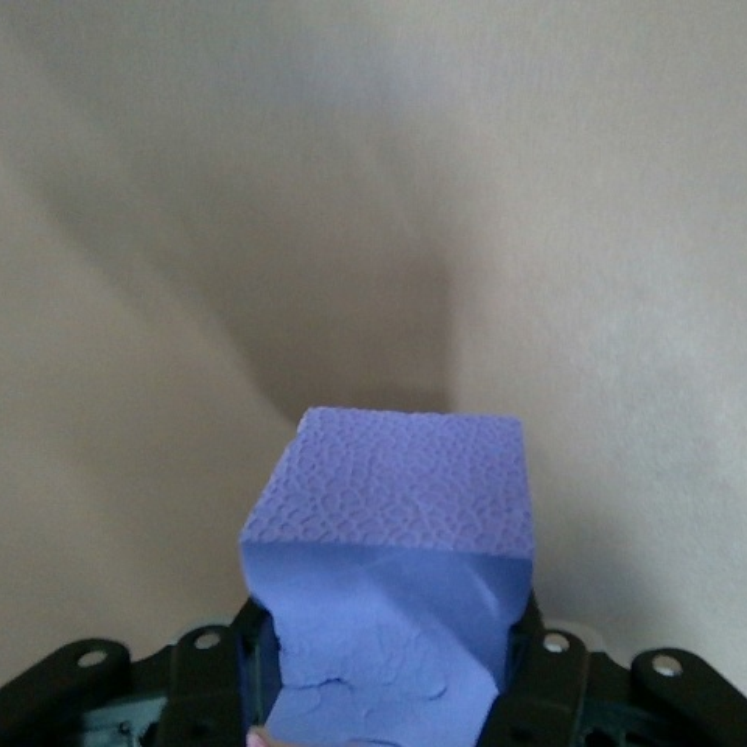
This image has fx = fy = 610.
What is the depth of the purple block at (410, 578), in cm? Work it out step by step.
True size ≈ 5.7 cm
Opposite edges: (245, 573), (530, 582)
Apparent size = √((530 − 245)² + (582 − 573)²) = 285 px
Depth = focal length × true size / apparent size = 610 × 5.7 / 285 = 12.2 cm
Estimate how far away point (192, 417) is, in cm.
23.7
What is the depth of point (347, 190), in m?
0.199
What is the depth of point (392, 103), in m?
0.187
